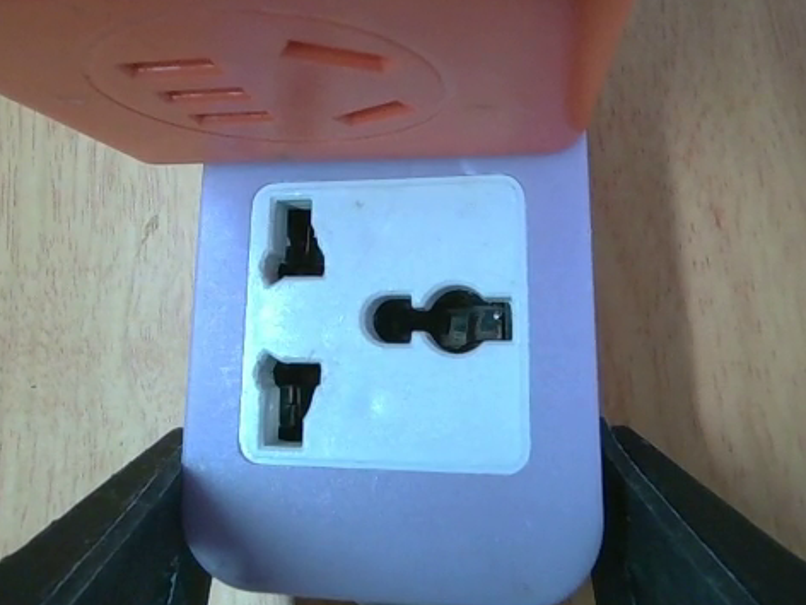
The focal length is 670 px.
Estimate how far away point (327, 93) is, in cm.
6.5
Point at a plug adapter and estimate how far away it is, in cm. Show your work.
Position in the image: (391, 539)
Edge pixels: (379, 162), (397, 601)
Apparent size = √((397 − 379)² + (601 − 162)²) = 439 px
True size ≈ 5.0 cm
Distance from the camera = focal length × true size / apparent size = 670 × 5.0 / 439 = 7.6 cm
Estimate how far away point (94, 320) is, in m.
0.12
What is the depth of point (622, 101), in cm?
10.8
